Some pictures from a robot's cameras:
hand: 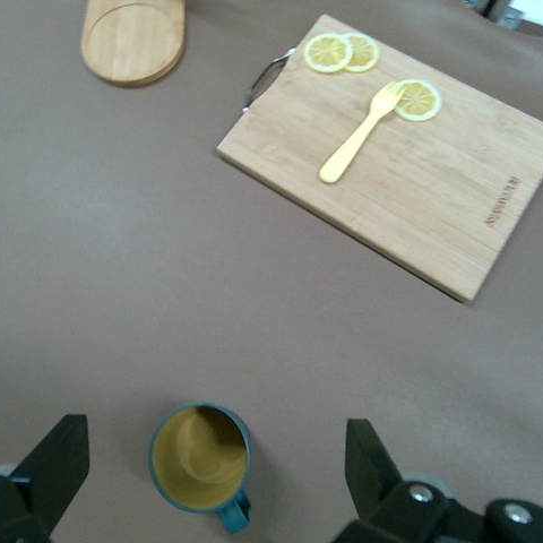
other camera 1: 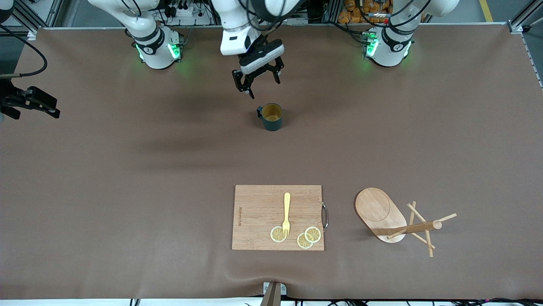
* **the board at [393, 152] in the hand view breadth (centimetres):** 32.4
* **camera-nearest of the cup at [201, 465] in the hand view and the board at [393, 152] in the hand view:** cup
